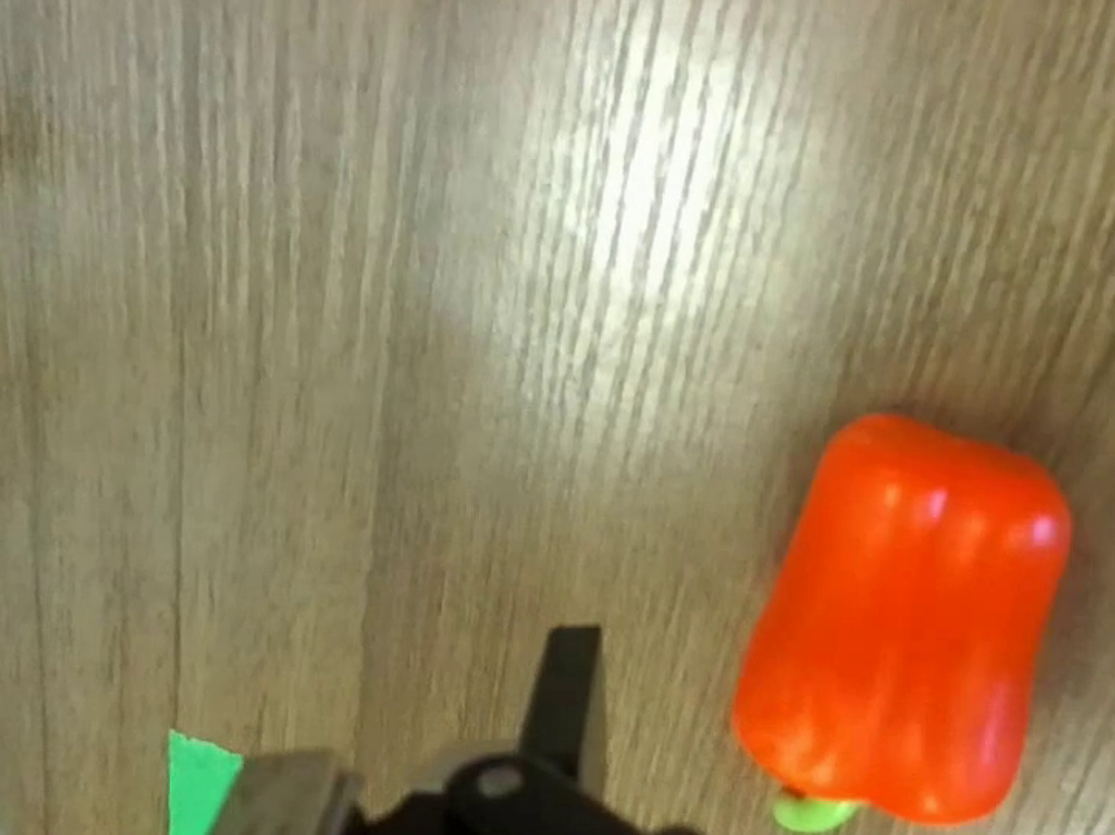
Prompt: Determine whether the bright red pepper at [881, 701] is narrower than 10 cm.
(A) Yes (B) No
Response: (A)

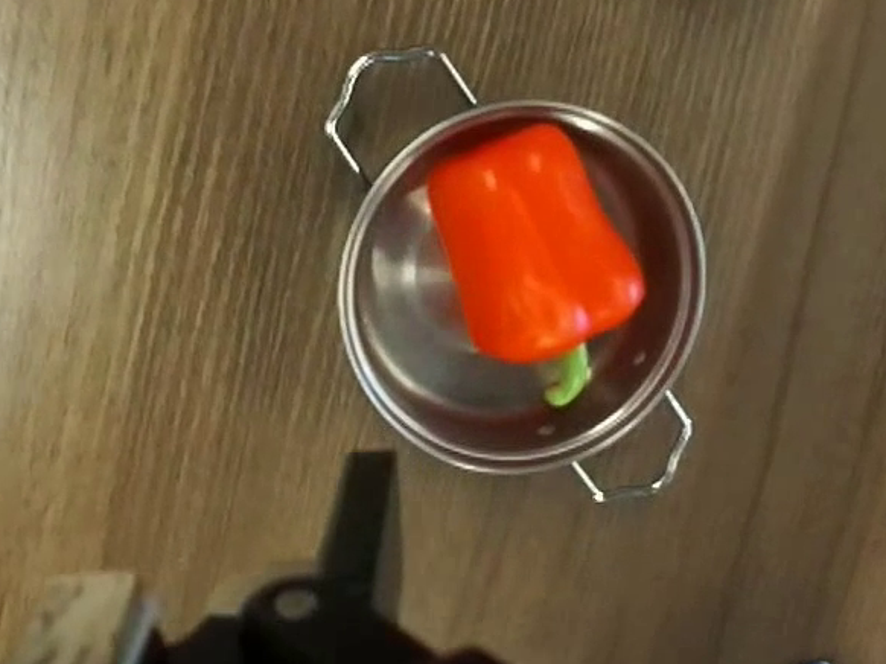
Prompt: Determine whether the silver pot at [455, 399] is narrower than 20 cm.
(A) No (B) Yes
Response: (B)

